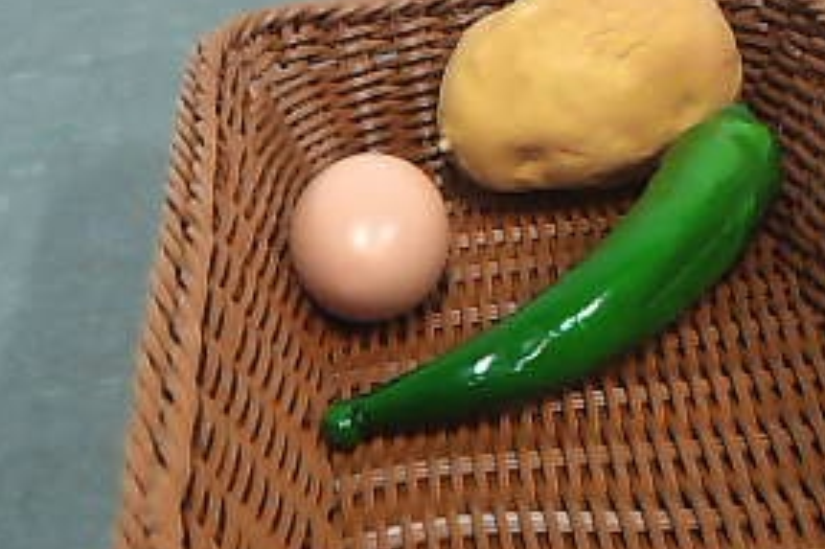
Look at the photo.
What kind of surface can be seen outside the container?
It is a plain grey-blue surface.
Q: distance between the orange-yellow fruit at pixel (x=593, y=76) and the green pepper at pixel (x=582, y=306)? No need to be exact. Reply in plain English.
Straight line: 3 inches.
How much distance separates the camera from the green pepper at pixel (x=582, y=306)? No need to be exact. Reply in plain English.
Close to 12 inches.
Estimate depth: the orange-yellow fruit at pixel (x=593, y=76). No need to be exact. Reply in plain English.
14 inches from the camera.
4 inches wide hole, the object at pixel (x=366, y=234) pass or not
Yes
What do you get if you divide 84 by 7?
84 divided by 7 is 12.
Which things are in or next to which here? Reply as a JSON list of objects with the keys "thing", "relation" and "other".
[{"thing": "green pepper", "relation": "in", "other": "wicker basket"}, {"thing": "pale pink egg-like object", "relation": "in", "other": "wicker basket"}, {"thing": "yellow potato-like object", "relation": "in", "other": "wicker basket"}, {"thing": "green pepper", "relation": "next to", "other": "yellow potato-like object"}]
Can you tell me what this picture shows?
A brown woven basket holds a shiny green pepper, a smooth pale pink egg-like object and a lumpy yellow object that looks like a potato.
